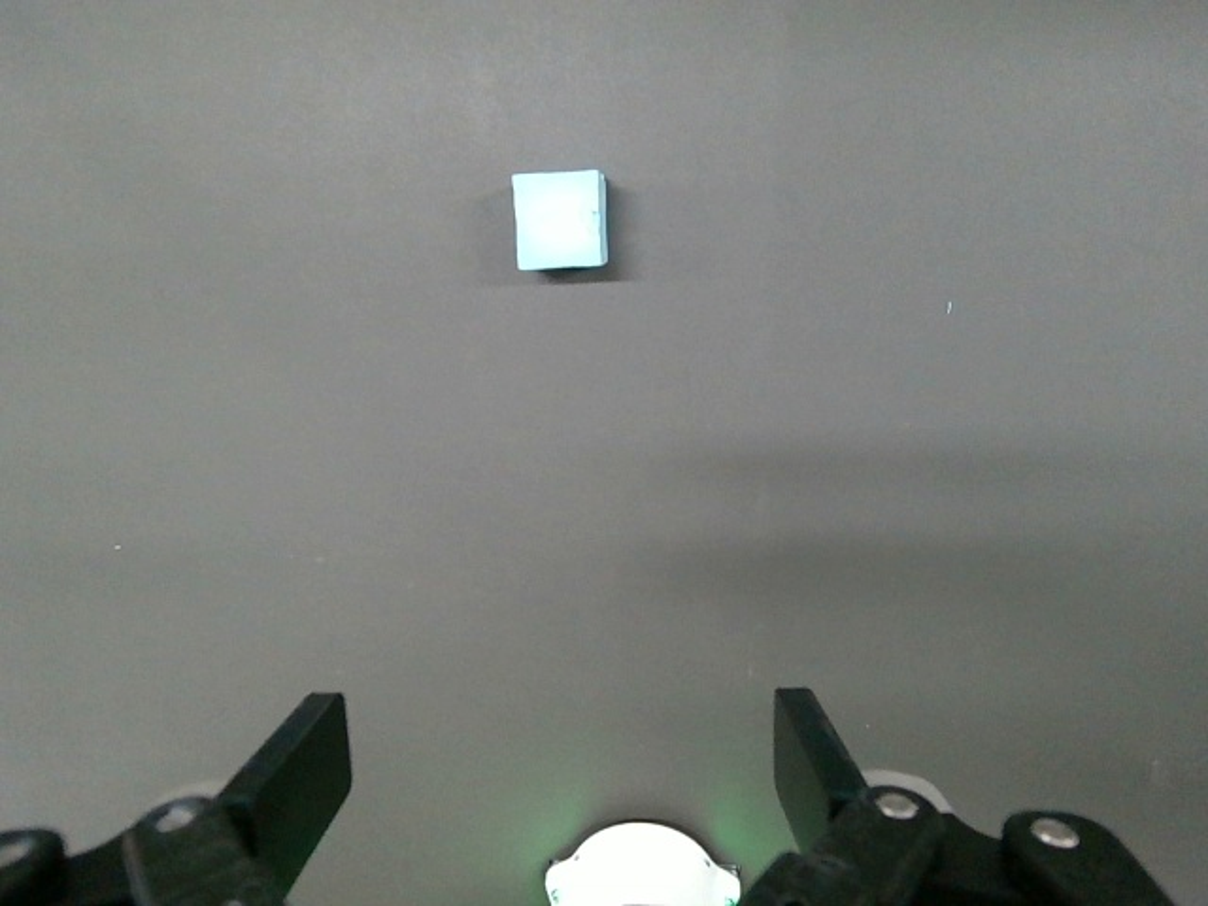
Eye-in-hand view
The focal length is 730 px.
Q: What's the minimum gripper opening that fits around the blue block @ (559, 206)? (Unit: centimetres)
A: 5.9cm
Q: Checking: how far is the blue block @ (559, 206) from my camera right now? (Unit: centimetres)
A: 47.7cm
